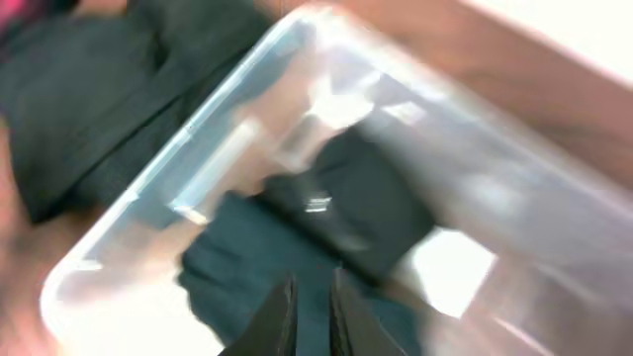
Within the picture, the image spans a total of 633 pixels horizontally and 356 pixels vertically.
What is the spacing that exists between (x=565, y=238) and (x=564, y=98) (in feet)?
0.590

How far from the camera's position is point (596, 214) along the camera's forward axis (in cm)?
22.5

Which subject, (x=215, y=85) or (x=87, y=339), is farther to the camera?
(x=215, y=85)

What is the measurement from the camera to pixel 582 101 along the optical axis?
351 millimetres

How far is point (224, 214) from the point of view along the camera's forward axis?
0.869 feet

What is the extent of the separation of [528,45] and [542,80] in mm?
46

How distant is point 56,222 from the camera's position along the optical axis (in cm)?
33.4

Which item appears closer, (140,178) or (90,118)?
(140,178)

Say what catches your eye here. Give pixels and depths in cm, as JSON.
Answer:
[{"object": "dark clothes", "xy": [356, 207], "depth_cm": 27.0}]

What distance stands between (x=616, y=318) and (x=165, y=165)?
0.414 meters

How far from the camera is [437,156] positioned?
0.263m

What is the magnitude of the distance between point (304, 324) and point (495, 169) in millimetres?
184

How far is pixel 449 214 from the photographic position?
0.320 meters

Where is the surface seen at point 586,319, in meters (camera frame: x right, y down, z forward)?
(0.255, 0.134, 0.298)

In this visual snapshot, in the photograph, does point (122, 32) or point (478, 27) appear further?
point (478, 27)

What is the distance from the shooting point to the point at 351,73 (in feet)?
0.815

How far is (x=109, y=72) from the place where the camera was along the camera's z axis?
32.7 cm

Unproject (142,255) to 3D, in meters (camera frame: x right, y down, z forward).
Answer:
(-0.133, 0.061, 0.248)
